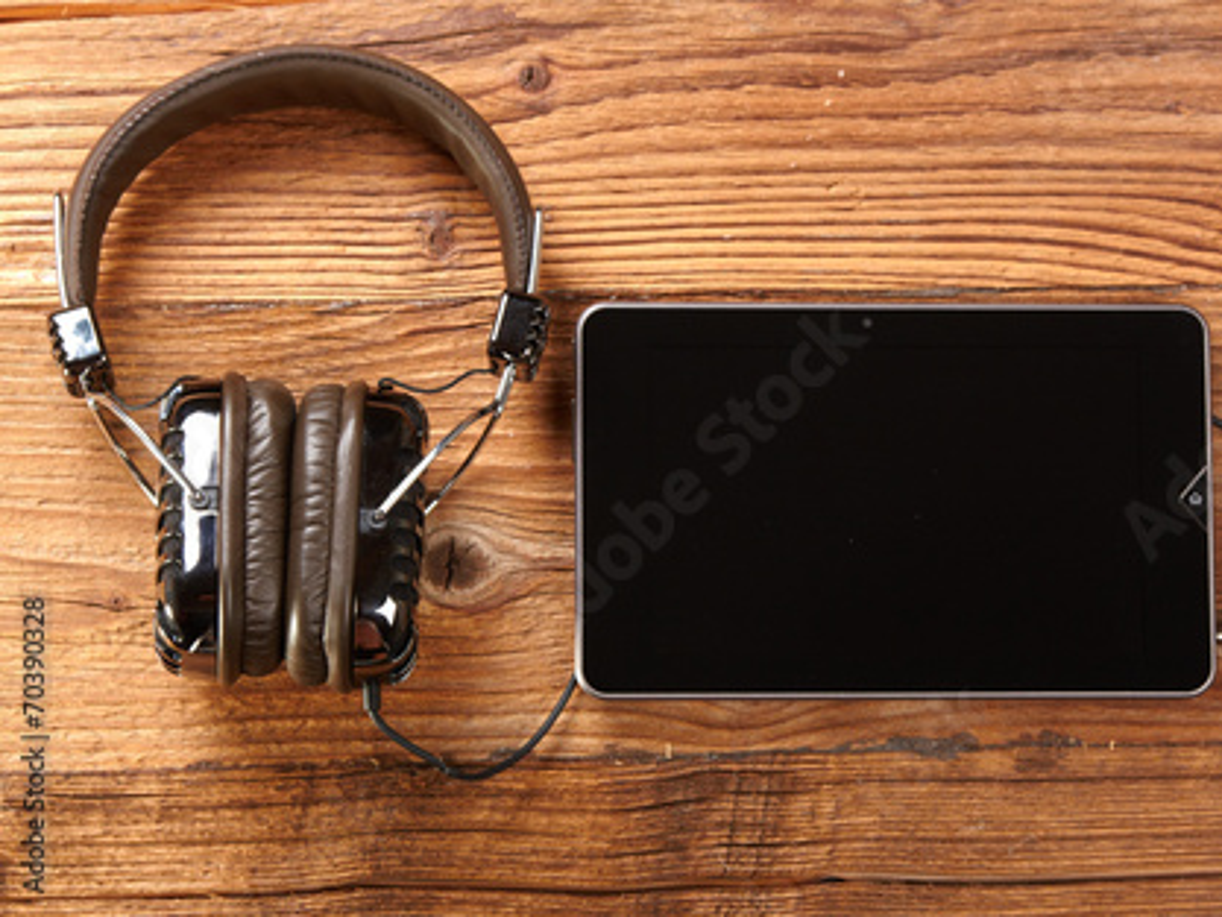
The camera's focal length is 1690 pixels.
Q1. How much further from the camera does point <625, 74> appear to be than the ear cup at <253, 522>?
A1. Looks like 93 mm.

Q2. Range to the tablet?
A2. Close to 564 mm.

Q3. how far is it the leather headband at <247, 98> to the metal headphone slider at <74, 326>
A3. I get 96 mm.

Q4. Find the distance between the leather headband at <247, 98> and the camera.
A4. The depth is 554 mm.

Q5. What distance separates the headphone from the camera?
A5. It's roughly 494 mm from the lens.

